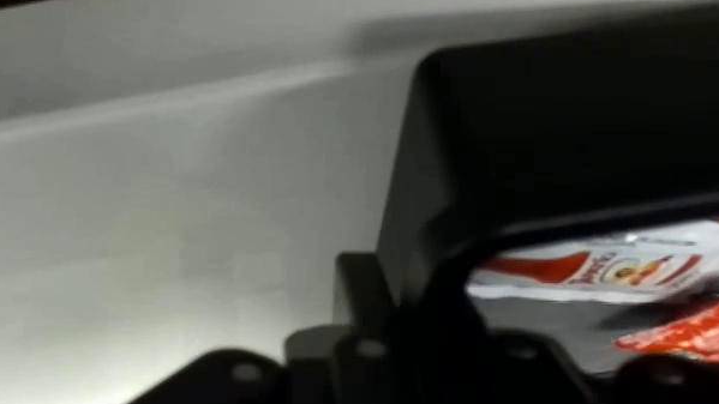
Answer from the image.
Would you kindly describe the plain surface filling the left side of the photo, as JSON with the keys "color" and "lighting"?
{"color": "greyish white", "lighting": "brighter toward the bottom left"}
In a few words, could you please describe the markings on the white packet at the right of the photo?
Red shapes and a small yellow-and-red picture
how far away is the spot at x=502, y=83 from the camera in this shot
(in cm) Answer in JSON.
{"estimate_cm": 15.5}
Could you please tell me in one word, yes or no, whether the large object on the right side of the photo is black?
Yes
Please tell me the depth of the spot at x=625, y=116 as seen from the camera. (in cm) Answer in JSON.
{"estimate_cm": 14.7}
